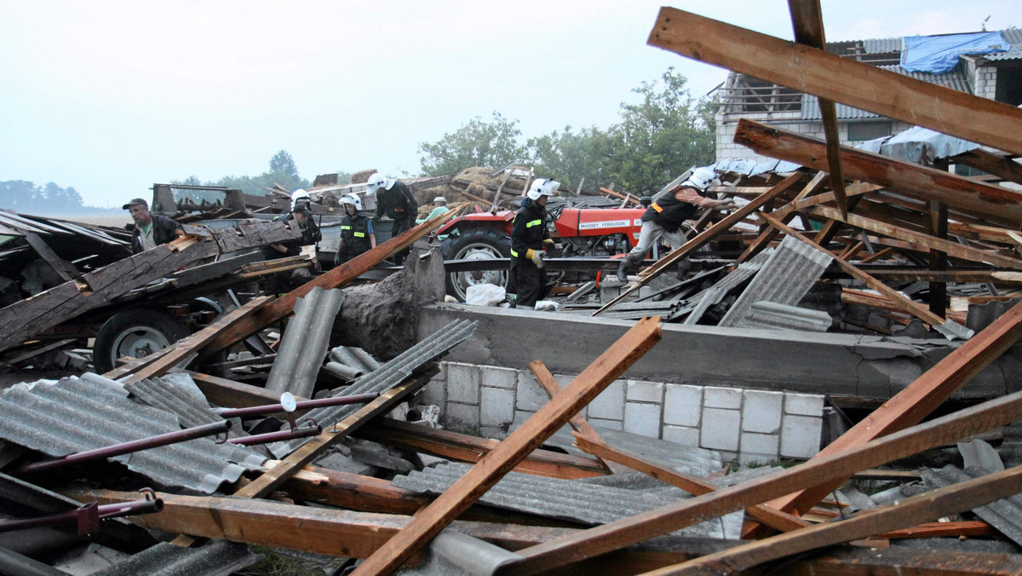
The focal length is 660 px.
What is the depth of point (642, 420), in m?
4.648
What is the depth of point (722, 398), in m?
4.480
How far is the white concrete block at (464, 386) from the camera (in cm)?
503.9
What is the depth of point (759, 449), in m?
4.461
